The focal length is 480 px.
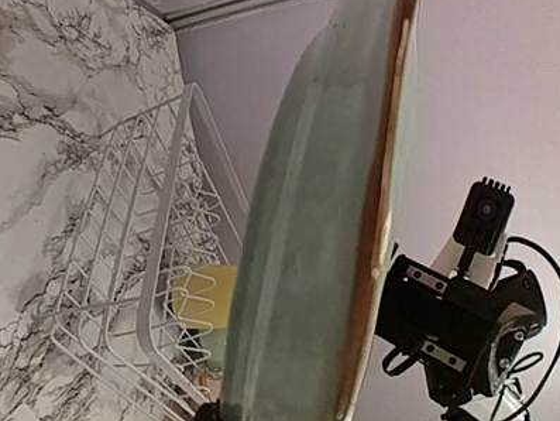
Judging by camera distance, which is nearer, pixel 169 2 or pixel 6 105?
pixel 6 105

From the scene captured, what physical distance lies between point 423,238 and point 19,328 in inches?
27.18

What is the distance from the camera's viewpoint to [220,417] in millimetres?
80

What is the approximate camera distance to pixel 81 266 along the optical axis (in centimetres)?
41.9

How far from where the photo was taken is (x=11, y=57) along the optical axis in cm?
35.1

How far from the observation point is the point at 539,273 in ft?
2.665

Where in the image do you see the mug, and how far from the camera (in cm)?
(209, 298), 54.5 cm

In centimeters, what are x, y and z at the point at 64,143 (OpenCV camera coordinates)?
(-20.6, -6.2, 42.0)

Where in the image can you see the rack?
(138,249)

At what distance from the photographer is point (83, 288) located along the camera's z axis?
41.6 cm

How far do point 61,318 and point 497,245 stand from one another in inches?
14.15

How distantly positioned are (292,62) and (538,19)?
0.479 metres

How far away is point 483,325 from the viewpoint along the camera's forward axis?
12.64 inches

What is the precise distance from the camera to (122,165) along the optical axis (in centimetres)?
53.5

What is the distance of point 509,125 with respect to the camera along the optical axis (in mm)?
788

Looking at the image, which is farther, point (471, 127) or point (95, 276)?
point (471, 127)

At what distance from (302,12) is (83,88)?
0.488 m

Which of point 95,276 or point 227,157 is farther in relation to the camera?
point 227,157

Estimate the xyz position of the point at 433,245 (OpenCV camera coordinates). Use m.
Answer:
(0.278, 0.065, 0.833)
